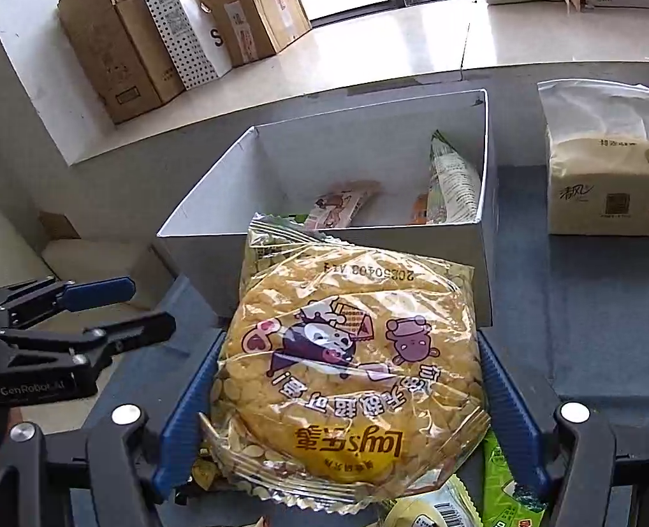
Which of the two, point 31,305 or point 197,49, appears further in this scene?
point 197,49

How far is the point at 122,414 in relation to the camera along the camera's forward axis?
73 mm

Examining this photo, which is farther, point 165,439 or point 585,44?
point 585,44

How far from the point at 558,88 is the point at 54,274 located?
4.852ft

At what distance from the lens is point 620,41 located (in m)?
0.313

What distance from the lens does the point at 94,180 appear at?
2.641 feet

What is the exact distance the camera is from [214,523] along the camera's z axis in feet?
0.818

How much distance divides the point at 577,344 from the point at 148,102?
941 mm

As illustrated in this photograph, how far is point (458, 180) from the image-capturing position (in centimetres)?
33.0

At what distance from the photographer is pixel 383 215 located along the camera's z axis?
0.434 meters

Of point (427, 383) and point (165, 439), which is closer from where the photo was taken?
point (165, 439)

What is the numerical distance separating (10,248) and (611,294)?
4.869ft

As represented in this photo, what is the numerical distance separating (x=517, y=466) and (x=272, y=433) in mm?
58

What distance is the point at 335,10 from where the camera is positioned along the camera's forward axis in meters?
0.873

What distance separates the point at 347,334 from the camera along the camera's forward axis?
10.6 centimetres

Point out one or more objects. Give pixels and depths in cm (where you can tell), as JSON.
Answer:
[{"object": "soft tissue pack", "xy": [613, 190], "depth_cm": 26.2}, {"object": "white box", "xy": [329, 231]}, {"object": "round yellow cracker pack", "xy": [349, 365], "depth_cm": 9.9}]

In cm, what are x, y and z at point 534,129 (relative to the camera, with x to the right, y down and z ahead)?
(23.7, -14.9, 37.9)

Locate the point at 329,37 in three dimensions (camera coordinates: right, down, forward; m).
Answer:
(0.005, -0.468, 0.721)
